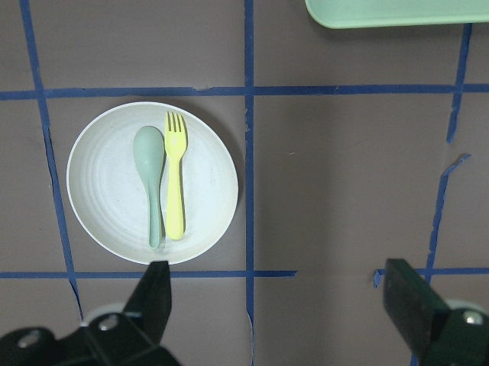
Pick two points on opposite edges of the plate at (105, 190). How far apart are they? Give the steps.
Real span ≈ 19.7 cm
Edge pixels: (67, 183), (237, 183)
Span in the image = 237 - 67 = 170 px
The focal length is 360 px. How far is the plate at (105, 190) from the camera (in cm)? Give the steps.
Depth = focal length · real span / span in the image = 360 · 19.7 / 170 = 41.7 cm
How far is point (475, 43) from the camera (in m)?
0.393
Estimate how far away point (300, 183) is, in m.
0.441
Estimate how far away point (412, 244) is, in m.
0.465
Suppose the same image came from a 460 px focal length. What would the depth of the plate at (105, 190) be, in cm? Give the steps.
Depth = focal length · real span / span in the image = 460 · 19.7 / 170 = 53.3 cm
